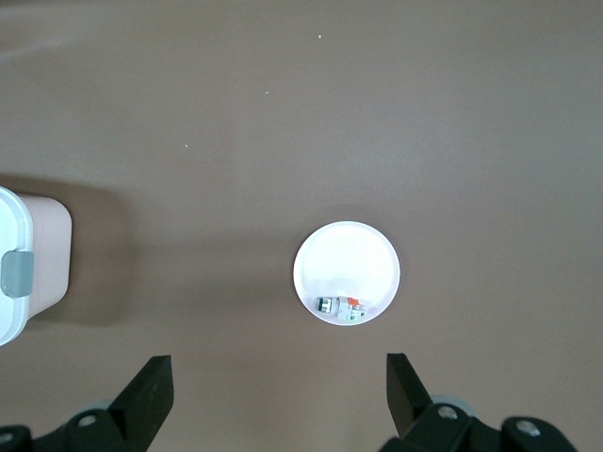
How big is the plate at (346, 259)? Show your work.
Actual size ≈ 18.3 cm
Opposite edges: (309, 310), (383, 236)
Size in pixels = √((383 − 309)² + (310 − 236)²) = 105 px
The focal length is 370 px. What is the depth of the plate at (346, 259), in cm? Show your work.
Depth = focal length × actual size / size in pixels = 370 × 18.3 / 105 = 64.5 cm
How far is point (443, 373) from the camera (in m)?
0.663
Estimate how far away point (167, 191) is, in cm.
64.4
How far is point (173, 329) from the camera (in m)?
0.667
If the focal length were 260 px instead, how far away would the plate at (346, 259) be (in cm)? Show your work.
Depth = focal length × actual size / size in pixels = 260 × 18.3 / 105 = 45.3 cm
